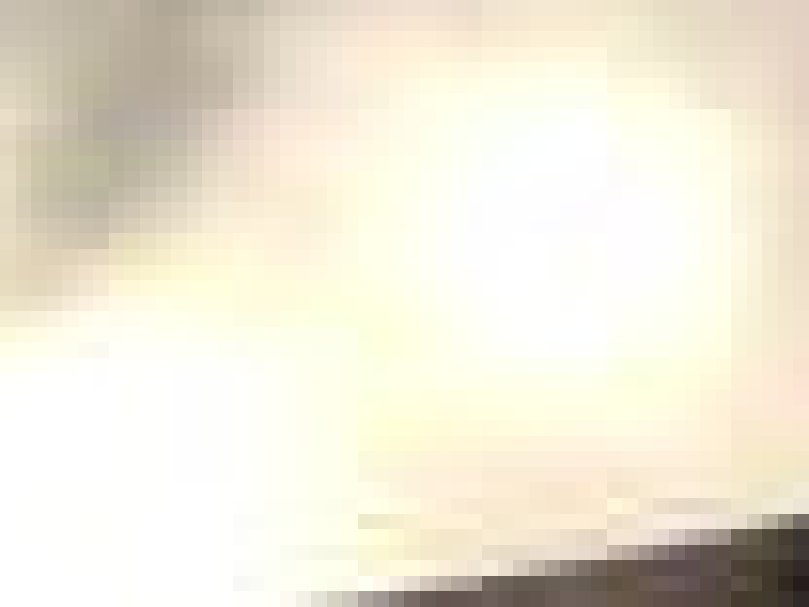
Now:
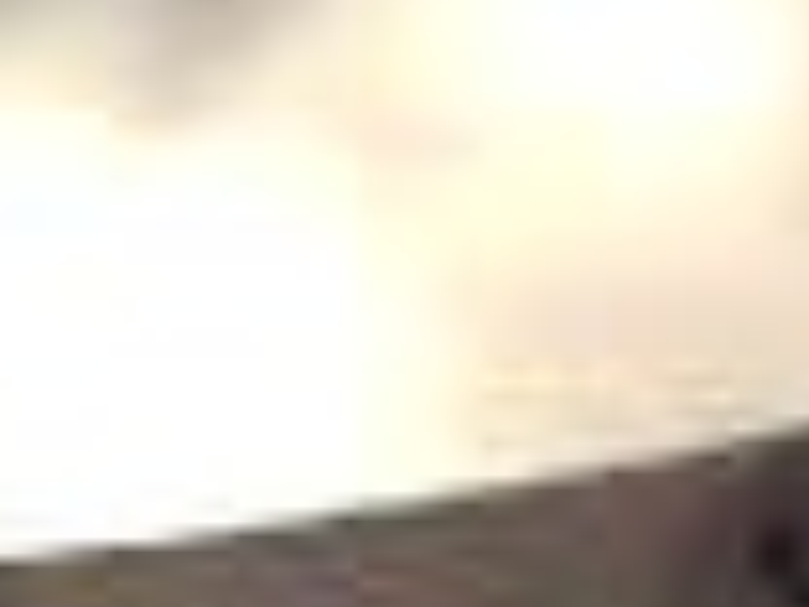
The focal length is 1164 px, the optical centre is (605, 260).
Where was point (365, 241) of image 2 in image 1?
[211, 390]
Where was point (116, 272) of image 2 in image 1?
[16, 411]
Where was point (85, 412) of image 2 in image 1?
out of view
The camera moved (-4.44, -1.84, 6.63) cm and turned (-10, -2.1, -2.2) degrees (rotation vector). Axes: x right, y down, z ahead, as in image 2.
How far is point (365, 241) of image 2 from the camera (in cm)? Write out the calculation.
Same point in image 1: (211, 390)
Lens distortion: too large to triangulate
Estimated depth ≈ 24.2 cm
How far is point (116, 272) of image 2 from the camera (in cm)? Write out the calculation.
Same point in image 1: (16, 411)
Lens distortion: too large to triangulate
Estimated depth ≈ 21.5 cm
